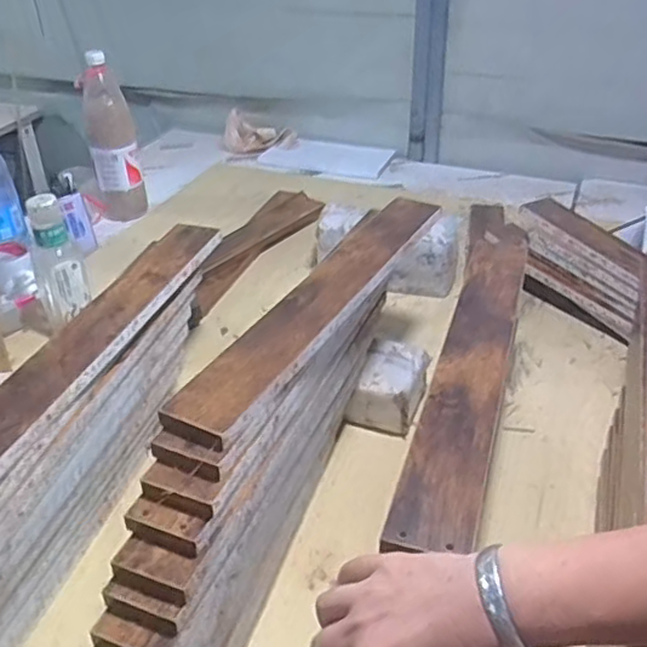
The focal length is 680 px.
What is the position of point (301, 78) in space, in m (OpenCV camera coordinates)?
(-0.059, -0.649, 1.800)

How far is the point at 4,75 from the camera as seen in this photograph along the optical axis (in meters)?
1.872

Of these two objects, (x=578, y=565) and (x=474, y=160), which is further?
(x=474, y=160)

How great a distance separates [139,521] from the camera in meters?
0.491

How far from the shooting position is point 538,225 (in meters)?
1.069

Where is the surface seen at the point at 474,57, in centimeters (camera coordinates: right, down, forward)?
(33.5, -59.1, 151.3)

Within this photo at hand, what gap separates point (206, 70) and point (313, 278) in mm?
1409

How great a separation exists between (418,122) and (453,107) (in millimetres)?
92

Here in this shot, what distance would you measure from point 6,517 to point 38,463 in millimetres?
50

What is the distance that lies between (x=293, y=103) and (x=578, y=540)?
164.9cm

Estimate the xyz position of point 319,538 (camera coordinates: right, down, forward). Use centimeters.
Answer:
(-0.4, 21.9, 69.4)

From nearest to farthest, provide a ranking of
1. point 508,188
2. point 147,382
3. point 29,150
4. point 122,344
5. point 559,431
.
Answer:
point 122,344
point 147,382
point 559,431
point 508,188
point 29,150

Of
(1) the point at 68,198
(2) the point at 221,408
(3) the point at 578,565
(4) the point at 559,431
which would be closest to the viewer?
(3) the point at 578,565

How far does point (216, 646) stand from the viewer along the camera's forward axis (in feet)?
1.728

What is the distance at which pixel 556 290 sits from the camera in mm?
1070

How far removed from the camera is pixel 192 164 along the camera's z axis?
65.19 inches

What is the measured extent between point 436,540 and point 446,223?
720 millimetres

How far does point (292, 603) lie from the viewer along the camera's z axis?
0.635 m

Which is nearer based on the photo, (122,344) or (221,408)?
(221,408)

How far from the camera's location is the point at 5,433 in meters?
0.547

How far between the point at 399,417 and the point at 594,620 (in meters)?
0.473

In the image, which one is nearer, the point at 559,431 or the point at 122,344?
the point at 122,344

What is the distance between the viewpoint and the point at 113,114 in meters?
1.278
